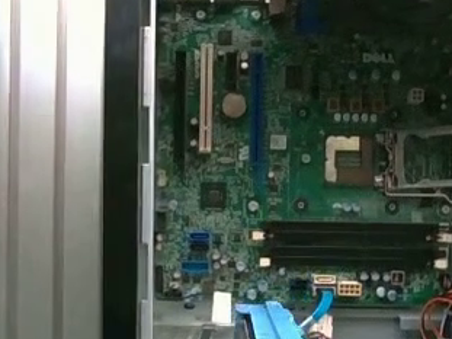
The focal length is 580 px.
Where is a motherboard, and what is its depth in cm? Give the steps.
Position in the image: (311, 146)
Opposite edges: (312, 22), (312, 301)
Apparent span = 301 - 22 = 279 px
Real span ≈ 22.5 cm
Distance from the camera = focal length · real span / apparent span = 580 · 22.5 / 279 = 46.8 cm
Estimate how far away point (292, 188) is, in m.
0.471
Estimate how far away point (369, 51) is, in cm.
46.6
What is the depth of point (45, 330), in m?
0.490
